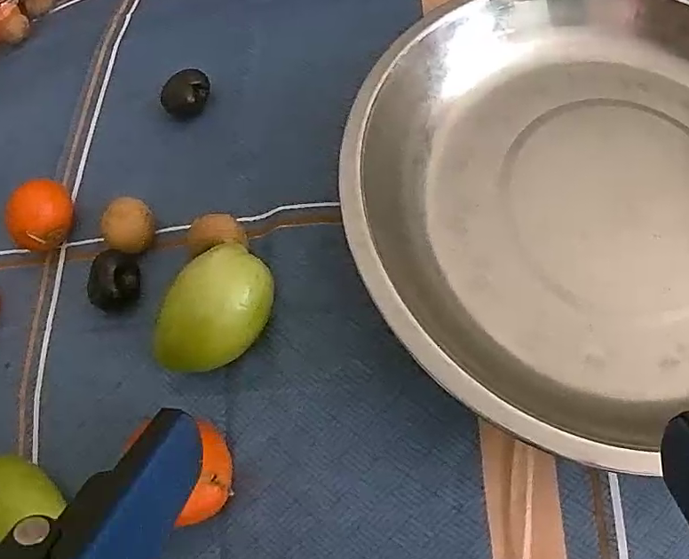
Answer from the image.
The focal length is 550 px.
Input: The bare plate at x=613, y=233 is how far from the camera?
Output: It's about 199 mm away.
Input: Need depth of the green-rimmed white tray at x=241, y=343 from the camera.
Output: I can't see the green-rimmed white tray here.
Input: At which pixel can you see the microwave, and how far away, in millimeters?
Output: I don't see any microwave in this image.
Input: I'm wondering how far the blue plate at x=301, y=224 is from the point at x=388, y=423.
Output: I can't see the blue plate here.
